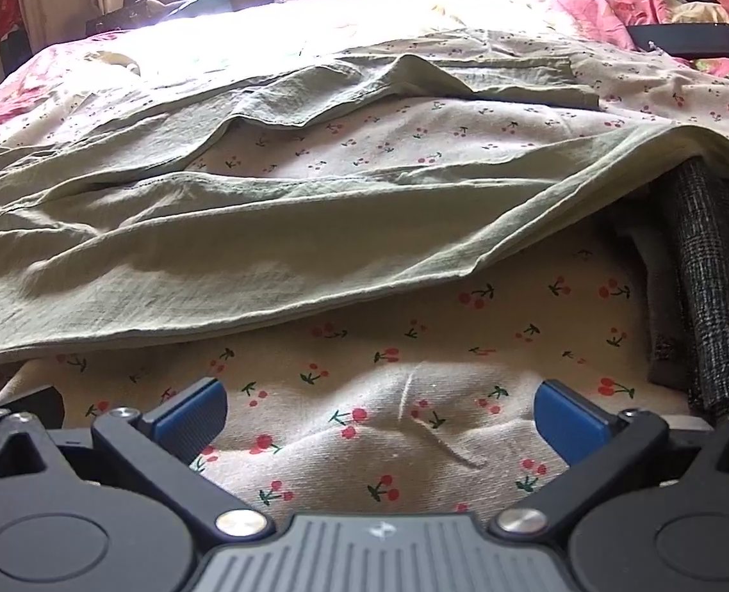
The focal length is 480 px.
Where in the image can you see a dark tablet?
(696, 41)

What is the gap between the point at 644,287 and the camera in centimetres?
23.2

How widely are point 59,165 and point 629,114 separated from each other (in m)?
0.594

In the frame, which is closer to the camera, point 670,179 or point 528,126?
point 670,179

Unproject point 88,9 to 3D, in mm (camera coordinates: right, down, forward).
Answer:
(-1320, -1316, 1663)

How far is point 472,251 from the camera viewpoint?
231 mm

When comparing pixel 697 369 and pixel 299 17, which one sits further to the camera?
pixel 299 17

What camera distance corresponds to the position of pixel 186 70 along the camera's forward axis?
2.072 feet

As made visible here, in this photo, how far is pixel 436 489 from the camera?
0.156m

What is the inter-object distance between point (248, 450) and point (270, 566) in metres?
0.145

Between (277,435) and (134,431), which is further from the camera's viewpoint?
(277,435)

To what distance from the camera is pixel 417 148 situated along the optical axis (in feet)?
1.174

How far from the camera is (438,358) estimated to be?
0.211 meters

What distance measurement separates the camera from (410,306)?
0.779ft

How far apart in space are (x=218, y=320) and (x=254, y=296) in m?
0.029

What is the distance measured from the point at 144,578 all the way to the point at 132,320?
0.210 m

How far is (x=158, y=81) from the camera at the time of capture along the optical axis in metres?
0.571

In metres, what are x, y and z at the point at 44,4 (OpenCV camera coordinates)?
(-1.577, -1.379, 1.594)
